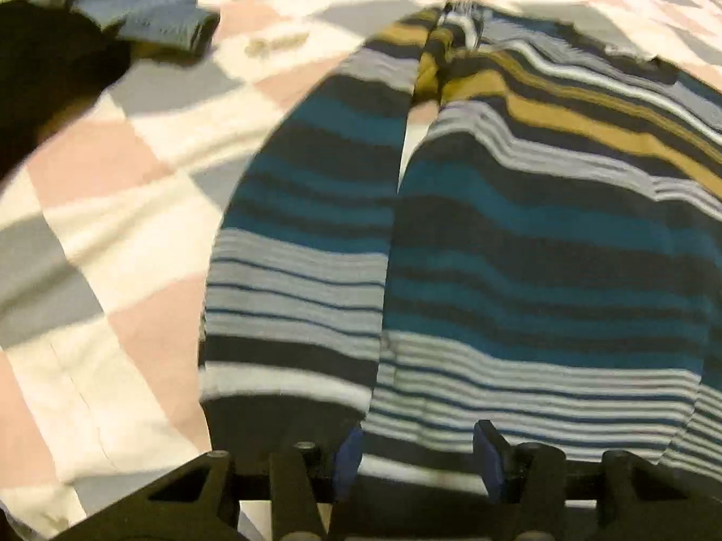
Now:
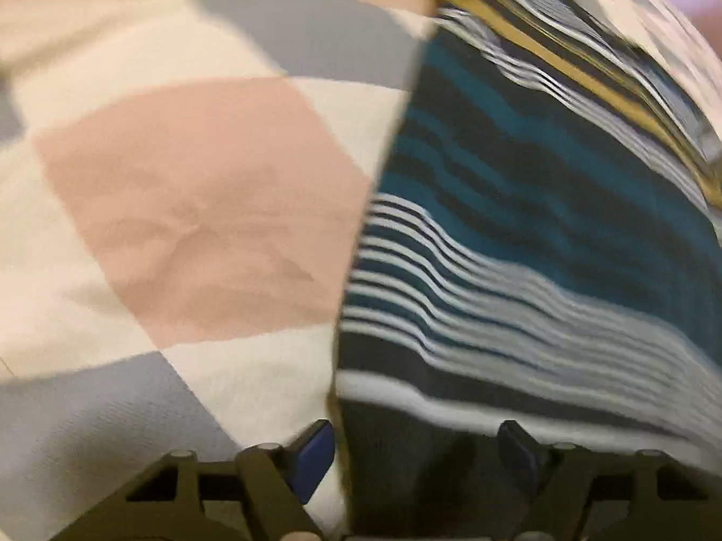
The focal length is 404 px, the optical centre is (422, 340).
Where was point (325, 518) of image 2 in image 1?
out of view
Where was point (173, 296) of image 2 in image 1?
hidden
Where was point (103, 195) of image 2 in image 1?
[120, 406]
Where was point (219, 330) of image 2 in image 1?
hidden
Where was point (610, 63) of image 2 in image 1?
[620, 92]
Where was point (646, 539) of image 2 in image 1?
on the gripper
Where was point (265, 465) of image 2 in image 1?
on the gripper
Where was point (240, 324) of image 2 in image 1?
hidden
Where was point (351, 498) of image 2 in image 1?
out of view
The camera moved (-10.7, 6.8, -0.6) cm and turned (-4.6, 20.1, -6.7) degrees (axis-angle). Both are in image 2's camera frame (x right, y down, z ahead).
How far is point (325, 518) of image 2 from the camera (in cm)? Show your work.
Same point in image 1: out of view, so can't triangulate
Depth by eye ≈ 14.9 cm
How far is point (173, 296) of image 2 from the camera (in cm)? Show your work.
Same point in image 1: hidden, so can't triangulate
Depth by eye ≈ 13.9 cm
